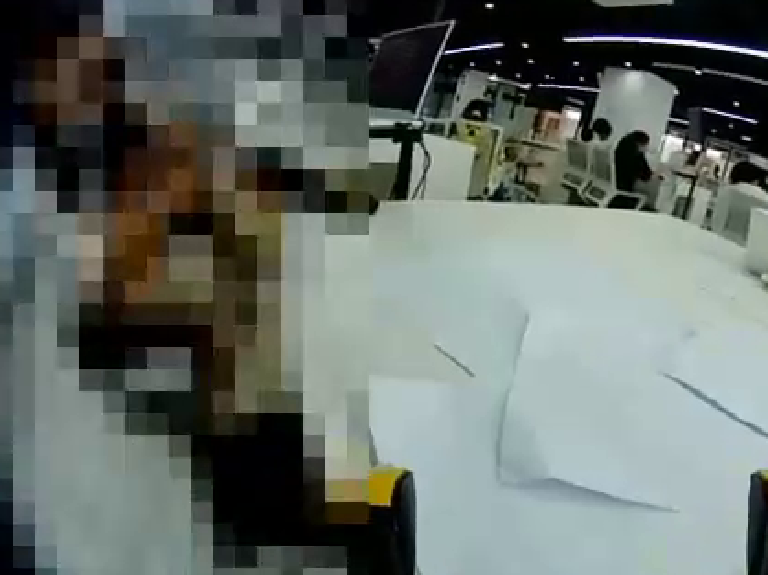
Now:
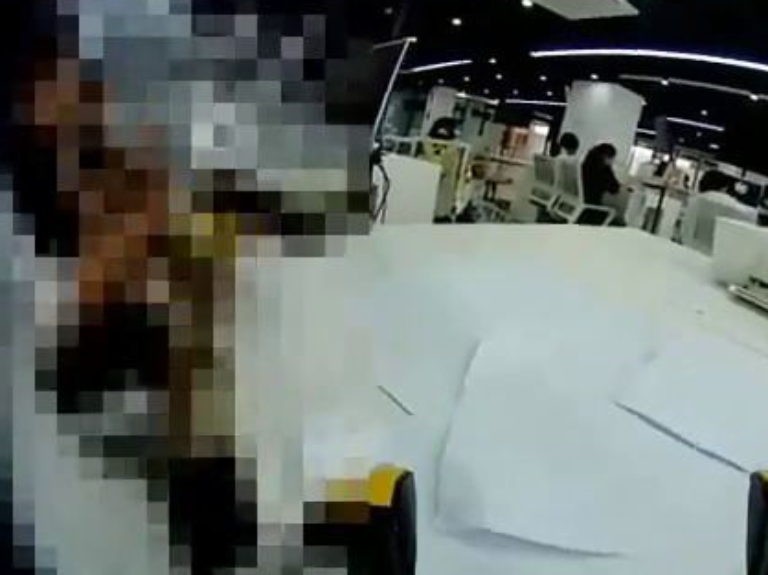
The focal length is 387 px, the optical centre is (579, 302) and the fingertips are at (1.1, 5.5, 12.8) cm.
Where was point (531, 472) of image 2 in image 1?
[588, 431]
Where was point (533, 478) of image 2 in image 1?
[590, 437]
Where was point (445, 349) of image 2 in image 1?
[496, 319]
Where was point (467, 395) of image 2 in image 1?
[523, 362]
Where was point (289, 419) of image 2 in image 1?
[352, 375]
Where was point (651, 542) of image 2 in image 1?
[700, 501]
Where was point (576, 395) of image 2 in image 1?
[624, 366]
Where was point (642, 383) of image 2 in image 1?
[683, 358]
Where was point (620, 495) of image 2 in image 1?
[670, 456]
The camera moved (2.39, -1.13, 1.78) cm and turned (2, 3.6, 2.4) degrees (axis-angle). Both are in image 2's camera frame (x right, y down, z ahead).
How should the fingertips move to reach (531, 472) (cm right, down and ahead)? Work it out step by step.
In image 1: (588, 431)
Lens distortion: too large to triangulate
Depth ≈ 22.6 cm
Right of the camera ≈ -3.1 cm
Down from the camera ≈ 10.7 cm
Offset = (right, down, depth) - fingertips = (-3.1, 10.7, 22.6) - (1.1, 5.5, 12.8) = (-4.2, 5.2, 9.8) cm
Would the fingertips close on that exact spot? no
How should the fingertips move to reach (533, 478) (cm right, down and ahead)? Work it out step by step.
In image 1: (590, 437)
Lens distortion: too large to triangulate
Depth ≈ 22.2 cm
Right of the camera ≈ -2.9 cm
Down from the camera ≈ 11.0 cm
Offset = (right, down, depth) - fingertips = (-2.9, 11.0, 22.2) - (1.1, 5.5, 12.8) = (-4.0, 5.5, 9.4) cm
Would the fingertips close on that exact spot? no
